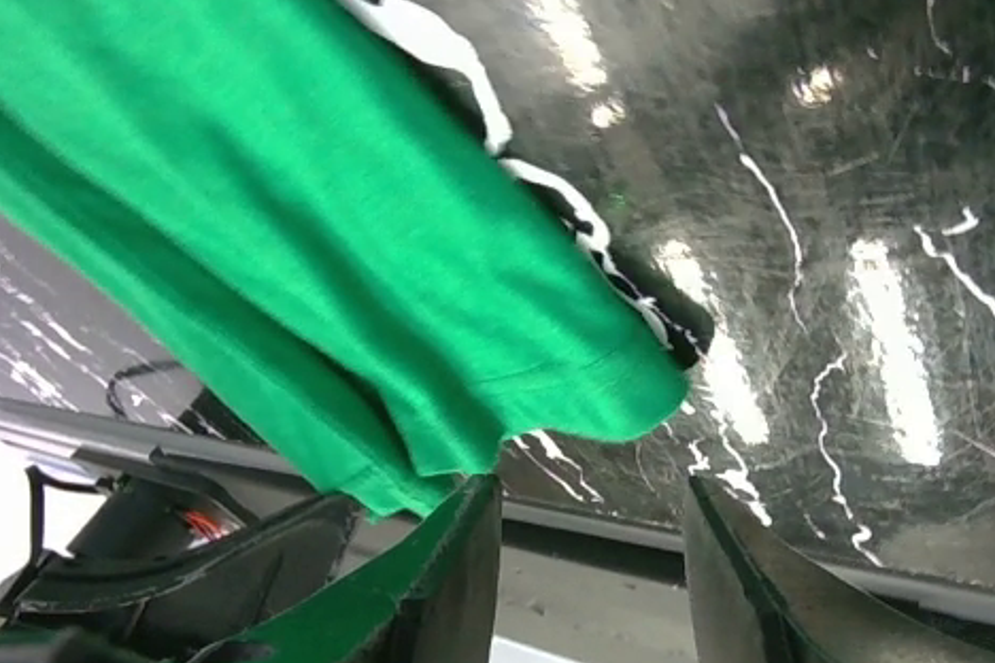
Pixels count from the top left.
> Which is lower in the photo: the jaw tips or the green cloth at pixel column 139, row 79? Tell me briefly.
In the photo, the jaw tips appear lower than the green cloth at pixel column 139, row 79.
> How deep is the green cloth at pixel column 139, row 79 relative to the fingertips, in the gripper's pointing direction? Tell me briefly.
9.5 centimeters ahead.
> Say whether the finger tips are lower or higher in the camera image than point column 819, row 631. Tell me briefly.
In the camera image, the finger tips appear higher than point column 819, row 631.
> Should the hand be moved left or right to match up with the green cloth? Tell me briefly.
Easy: left.
